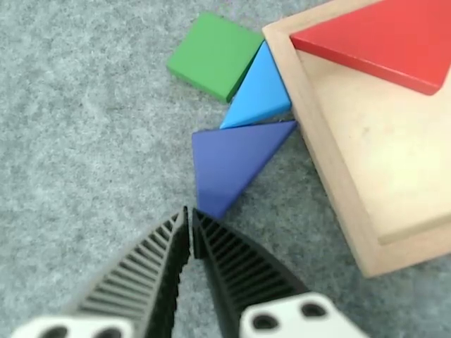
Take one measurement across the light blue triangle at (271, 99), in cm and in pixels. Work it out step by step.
Actual size ~ 2.4 cm
Opposite edges: (241, 84), (289, 109)
Apparent size = sqrt((289 - 241)**2 + (109 - 84)**2) = 54 px
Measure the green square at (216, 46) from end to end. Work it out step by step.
Actual size ~ 3.6 cm
Opposite edges: (196, 86), (230, 22)
Apparent size = sqrt((230 - 196)**2 + (86 - 22)**2) = 72 px
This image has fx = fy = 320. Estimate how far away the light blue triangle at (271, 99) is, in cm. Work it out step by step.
Distance = focal length * actual size / apparent size = 320 * 2.4 / 54 = 14.2 cm
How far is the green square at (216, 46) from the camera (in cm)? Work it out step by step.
Distance = focal length * actual size / apparent size = 320 * 3.6 / 72 = 16.0 cm
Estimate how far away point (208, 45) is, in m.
0.15
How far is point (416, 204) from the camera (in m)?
0.13
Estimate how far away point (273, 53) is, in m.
0.15
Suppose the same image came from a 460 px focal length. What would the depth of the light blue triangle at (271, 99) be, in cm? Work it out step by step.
Distance = focal length * actual size / apparent size = 460 * 2.4 / 54 = 20.4 cm
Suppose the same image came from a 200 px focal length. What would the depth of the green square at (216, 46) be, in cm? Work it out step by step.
Distance = focal length * actual size / apparent size = 200 * 3.6 / 72 = 10.0 cm
